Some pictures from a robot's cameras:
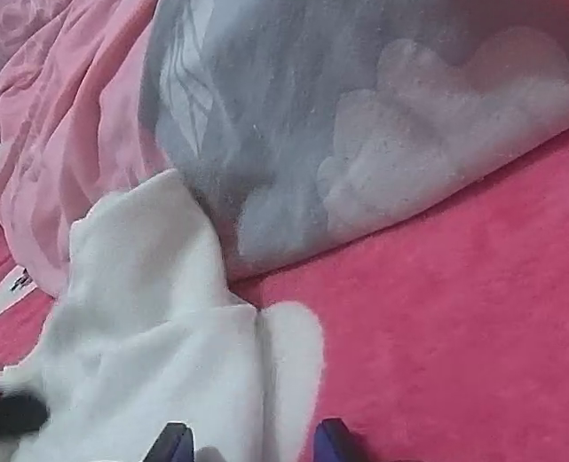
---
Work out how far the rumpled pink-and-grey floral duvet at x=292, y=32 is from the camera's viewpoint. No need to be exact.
~190 mm
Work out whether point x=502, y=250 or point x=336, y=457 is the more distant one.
Point x=502, y=250
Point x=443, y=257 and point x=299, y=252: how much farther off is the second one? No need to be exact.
~47 mm
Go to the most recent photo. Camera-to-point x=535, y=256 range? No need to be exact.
~149 mm
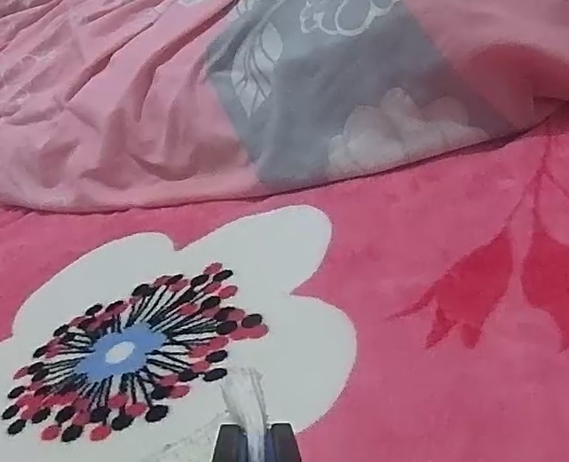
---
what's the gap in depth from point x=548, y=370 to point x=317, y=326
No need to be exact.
~69 mm
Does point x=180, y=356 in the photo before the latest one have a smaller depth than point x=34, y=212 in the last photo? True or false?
True
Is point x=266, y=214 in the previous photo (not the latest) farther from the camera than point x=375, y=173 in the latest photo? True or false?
False
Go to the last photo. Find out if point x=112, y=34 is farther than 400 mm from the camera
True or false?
True
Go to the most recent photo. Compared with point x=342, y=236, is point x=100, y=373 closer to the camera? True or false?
True
